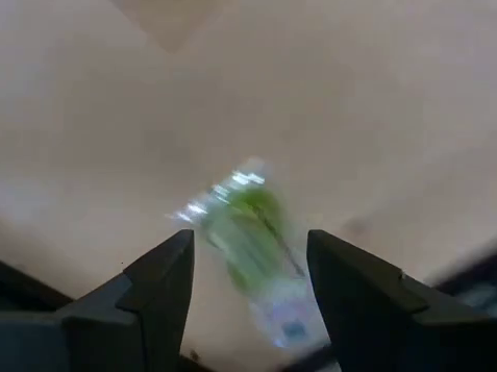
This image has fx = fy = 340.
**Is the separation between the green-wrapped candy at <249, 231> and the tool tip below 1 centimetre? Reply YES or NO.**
NO

